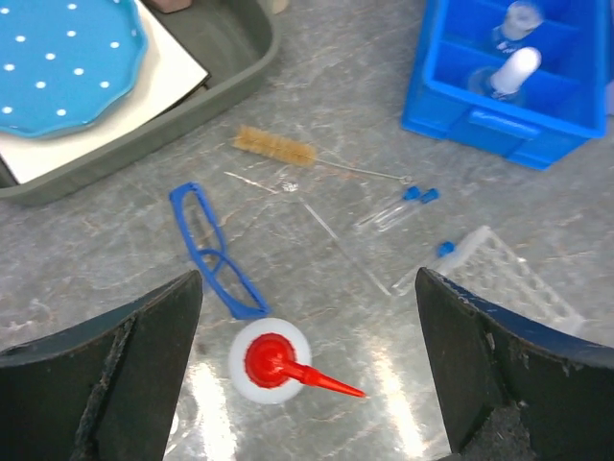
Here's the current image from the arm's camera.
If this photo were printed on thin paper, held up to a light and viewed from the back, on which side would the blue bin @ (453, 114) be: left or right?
left

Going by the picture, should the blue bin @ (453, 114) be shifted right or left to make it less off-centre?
left

